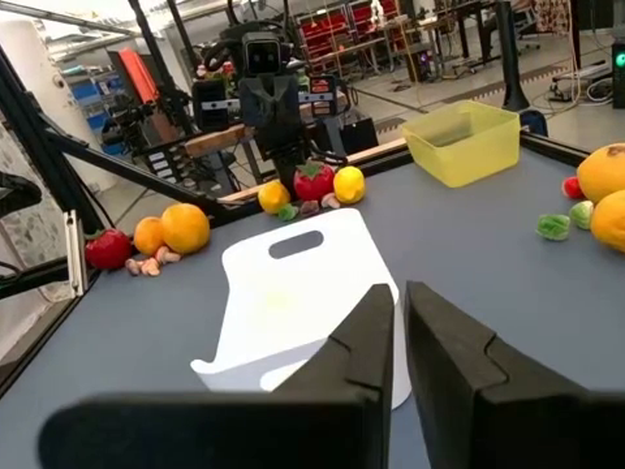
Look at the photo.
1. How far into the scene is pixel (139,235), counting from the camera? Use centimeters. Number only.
66.8
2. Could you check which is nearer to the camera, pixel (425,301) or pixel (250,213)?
pixel (425,301)
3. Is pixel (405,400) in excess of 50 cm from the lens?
No.
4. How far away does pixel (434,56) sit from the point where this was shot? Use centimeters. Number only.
390.9
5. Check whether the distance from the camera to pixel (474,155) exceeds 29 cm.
Yes.
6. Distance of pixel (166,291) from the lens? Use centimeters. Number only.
55.2
